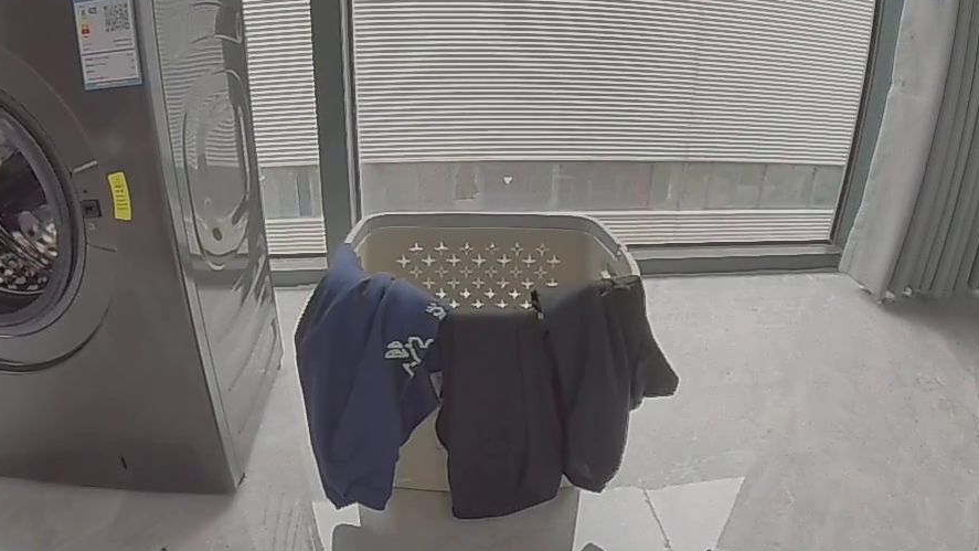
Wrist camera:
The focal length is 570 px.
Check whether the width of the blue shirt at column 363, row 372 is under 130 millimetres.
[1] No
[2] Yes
1
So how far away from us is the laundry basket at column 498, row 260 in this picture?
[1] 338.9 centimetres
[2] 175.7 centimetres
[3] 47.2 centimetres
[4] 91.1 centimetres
4
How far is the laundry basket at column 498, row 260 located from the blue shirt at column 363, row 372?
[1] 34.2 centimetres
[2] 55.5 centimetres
1
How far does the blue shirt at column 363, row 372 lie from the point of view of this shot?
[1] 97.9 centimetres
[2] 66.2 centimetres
2
